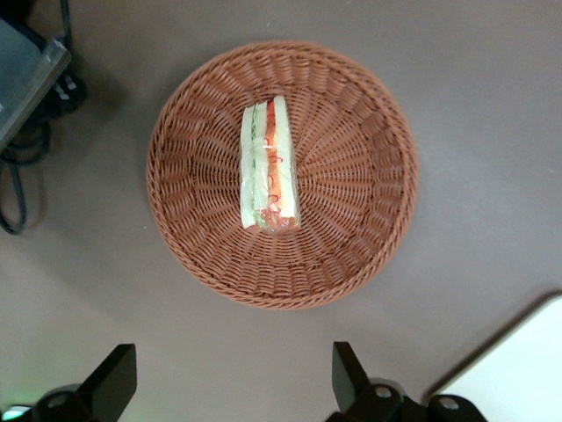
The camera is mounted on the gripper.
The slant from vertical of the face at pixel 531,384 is 85 deg.
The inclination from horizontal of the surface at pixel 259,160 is 45 deg.
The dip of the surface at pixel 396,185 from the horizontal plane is 63 deg.
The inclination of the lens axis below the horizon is 75 deg.
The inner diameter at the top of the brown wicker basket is 273 mm.
